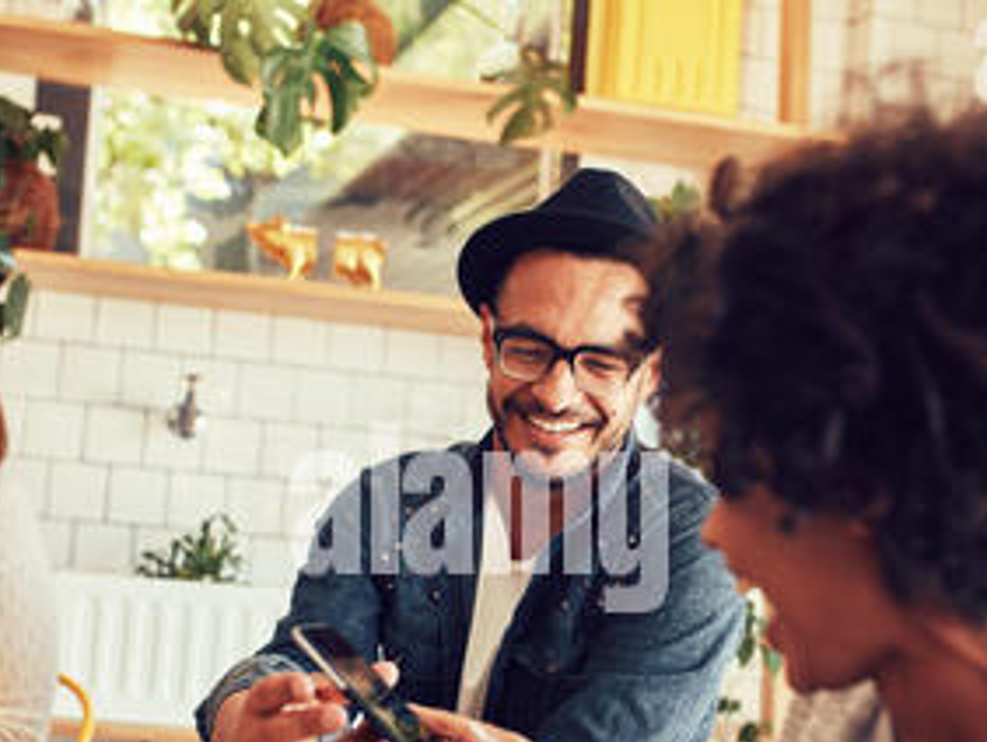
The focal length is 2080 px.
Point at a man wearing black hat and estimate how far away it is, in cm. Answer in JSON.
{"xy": [488, 579], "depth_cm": 218.5}
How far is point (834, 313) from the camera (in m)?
1.243
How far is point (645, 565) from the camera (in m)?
2.032
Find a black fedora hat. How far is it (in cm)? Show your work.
Location: (558, 225)
Endpoints: (460, 271), (642, 197)
Size in the image = √((642 − 460)² + (271 − 197)²) = 196 px
Physical size ≈ 19.7 cm
Depth = focal length × physical size / size in the image = 2080 × 19.7 / 196 = 209.1 cm
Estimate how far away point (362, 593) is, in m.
2.172
